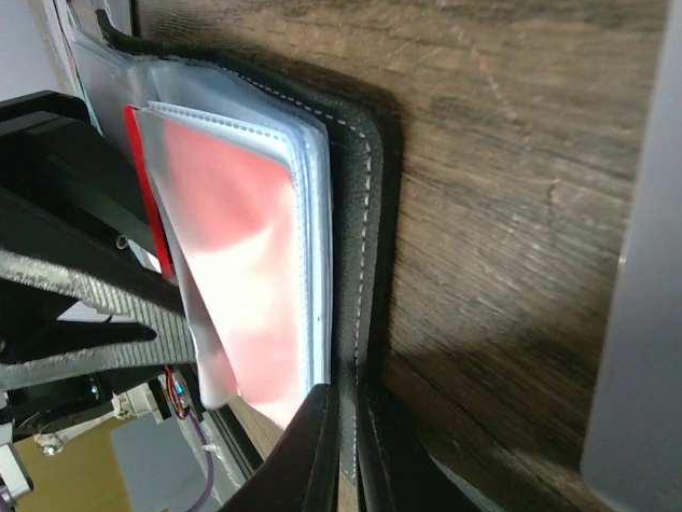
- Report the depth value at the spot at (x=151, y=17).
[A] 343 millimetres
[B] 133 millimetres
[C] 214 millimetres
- B
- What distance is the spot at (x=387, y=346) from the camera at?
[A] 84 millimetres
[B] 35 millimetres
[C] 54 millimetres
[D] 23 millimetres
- A
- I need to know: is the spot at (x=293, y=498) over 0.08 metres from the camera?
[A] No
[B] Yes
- A
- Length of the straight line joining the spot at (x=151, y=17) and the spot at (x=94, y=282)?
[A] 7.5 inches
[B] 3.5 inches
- B
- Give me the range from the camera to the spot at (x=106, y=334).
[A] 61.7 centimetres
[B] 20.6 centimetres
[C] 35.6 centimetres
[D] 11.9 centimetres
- D
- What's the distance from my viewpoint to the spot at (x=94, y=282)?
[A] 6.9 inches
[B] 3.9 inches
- B
